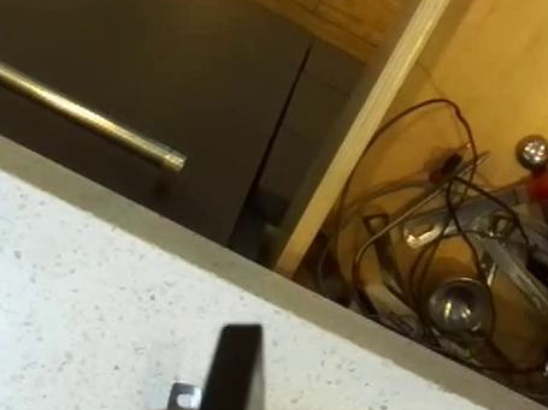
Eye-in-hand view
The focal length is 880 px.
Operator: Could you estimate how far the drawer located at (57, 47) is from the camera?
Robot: That's 25.9 inches.
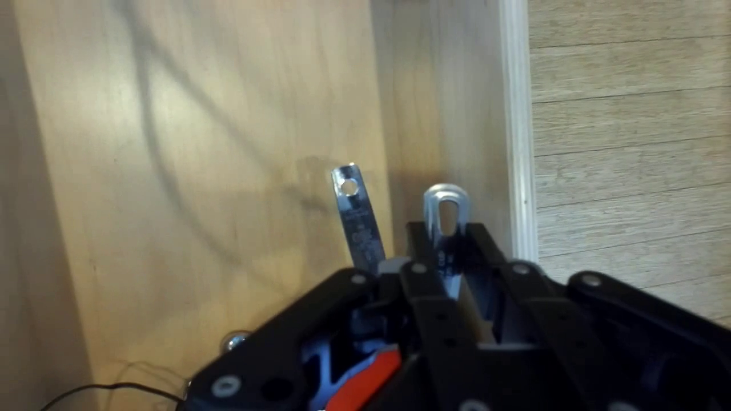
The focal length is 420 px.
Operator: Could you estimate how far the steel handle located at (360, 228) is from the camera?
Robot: That's 8.4 inches.
